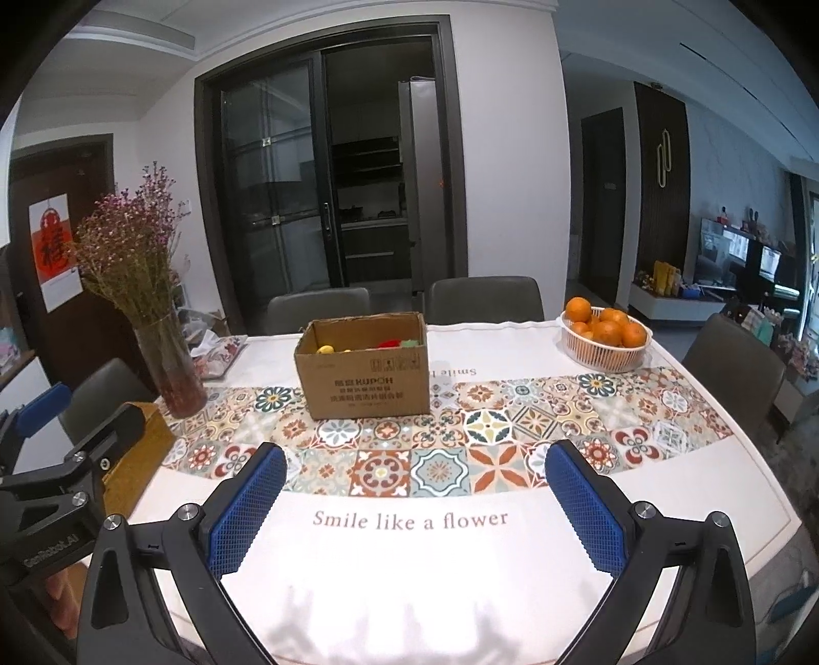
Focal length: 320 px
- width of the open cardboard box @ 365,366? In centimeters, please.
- Approximately 23.5 cm.
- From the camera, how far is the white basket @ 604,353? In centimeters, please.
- Roughly 63.7 cm.
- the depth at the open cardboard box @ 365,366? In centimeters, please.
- Depth: 53.4 cm.
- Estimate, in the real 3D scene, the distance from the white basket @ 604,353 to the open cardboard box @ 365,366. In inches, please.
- Around 21.0 in, point to point.
